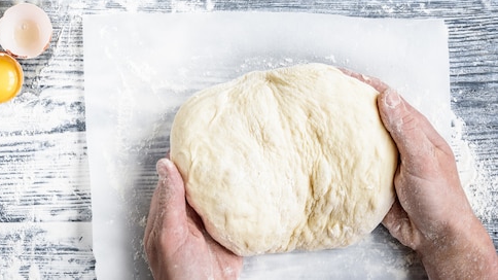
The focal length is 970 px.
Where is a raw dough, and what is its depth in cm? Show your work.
Position in the image: (286, 161)
Opposite edges: (171, 152), (395, 167)
Apparent span = sqrt((395 - 171)**2 + (167 - 152)**2) = 225 px
True span ~ 18.2 cm
Depth = focal length * true span / apparent span = 970 * 18.2 / 225 = 78.5 cm
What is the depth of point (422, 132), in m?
0.799
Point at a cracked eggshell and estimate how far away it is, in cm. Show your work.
Position in the image: (25, 31)
Opposite edges: (7, 9), (41, 53)
Apparent span = sqrt((41 - 7)**2 + (53 - 9)**2) = 56 px
True span ~ 4.8 cm
Depth = focal length * true span / apparent span = 970 * 4.8 / 56 = 83.1 cm
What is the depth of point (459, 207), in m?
0.806
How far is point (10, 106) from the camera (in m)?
0.858
